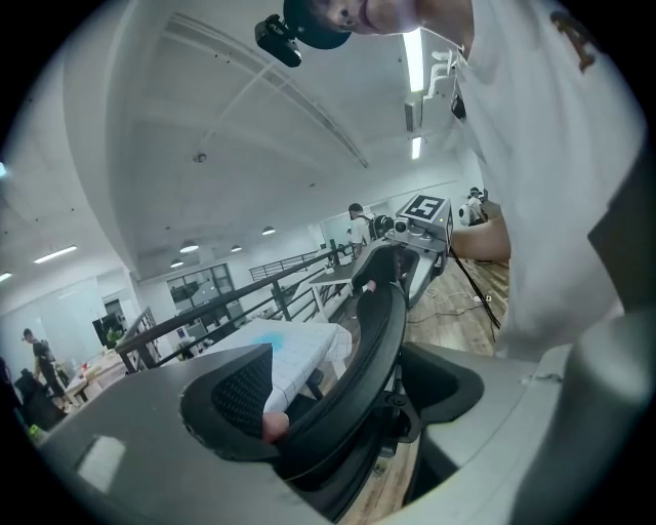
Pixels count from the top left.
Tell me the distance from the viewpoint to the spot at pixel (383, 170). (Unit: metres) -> Approx. 4.799 m.
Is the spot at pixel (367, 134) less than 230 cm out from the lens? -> Nope.
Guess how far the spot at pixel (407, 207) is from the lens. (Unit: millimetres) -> Approx. 234 mm.
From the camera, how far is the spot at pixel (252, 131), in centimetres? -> Approx. 208.9 cm.
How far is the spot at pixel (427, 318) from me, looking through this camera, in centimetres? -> Approx. 176.3 cm.
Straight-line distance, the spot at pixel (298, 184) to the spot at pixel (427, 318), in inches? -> Approx. 200.7 in.
